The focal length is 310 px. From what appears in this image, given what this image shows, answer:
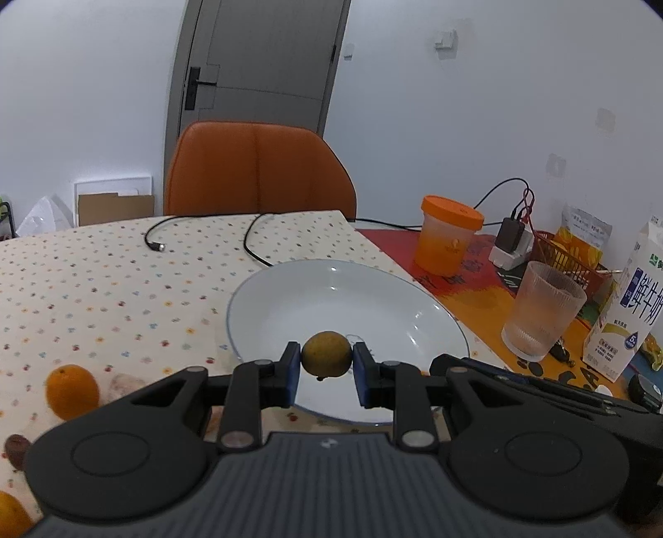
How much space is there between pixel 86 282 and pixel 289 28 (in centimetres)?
166.7

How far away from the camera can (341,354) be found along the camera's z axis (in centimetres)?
13.5

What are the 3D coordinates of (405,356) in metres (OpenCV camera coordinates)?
(0.071, 0.074, 0.274)

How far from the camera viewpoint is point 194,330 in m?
0.25

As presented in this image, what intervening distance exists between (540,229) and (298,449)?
87.2 centimetres

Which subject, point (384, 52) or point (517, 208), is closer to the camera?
point (517, 208)

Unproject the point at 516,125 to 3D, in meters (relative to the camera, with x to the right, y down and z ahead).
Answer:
(0.538, -0.435, 0.690)

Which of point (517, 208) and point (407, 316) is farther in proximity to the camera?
point (517, 208)

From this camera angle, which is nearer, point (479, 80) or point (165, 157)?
point (479, 80)

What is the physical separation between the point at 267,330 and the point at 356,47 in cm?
164.2

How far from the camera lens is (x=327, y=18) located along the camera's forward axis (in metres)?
1.29

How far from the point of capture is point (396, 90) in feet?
3.63

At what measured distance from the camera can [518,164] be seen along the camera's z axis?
715mm

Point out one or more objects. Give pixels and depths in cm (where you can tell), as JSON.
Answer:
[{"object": "spotted cream tablecloth", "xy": [104, 290], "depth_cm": 26.9}, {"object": "round white ceramic plate", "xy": [332, 290], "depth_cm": 32.6}, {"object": "larger loose orange", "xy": [71, 391]}, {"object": "small yellow-green round citrus fruit", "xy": [326, 359], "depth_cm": 13.4}, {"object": "orange patterned mat", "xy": [477, 298], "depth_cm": 42.5}]

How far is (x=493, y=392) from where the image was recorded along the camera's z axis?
0.08 metres

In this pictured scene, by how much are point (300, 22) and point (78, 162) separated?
1.40 meters

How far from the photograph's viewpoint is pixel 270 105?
57.88 inches

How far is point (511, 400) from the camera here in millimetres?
73
